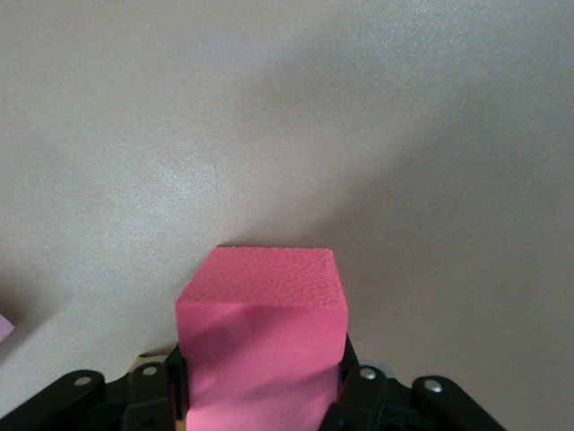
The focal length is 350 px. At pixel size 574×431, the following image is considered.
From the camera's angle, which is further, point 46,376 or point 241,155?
point 46,376

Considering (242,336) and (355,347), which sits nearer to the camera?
(242,336)

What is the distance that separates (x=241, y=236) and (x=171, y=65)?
86 mm

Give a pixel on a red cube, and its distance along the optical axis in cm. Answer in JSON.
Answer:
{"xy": [260, 313], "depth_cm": 12.0}

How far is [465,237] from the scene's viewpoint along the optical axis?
17.6cm

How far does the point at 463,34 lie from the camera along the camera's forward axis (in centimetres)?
15.6

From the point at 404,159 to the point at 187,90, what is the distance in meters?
0.108

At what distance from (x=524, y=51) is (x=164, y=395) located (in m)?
0.199

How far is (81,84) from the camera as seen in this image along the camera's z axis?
0.527 ft

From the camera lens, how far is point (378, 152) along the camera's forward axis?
167mm

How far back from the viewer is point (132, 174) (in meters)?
0.169

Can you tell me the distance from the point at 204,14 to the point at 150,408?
0.155 m

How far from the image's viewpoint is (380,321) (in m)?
0.186

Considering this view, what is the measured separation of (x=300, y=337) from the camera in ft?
0.401

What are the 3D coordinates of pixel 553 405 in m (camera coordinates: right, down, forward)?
(0.150, 0.106, 0.197)

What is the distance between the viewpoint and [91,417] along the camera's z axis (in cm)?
10.2

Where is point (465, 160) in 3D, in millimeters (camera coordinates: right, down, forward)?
(85, -29, 168)

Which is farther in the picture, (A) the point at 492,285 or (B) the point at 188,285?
(A) the point at 492,285
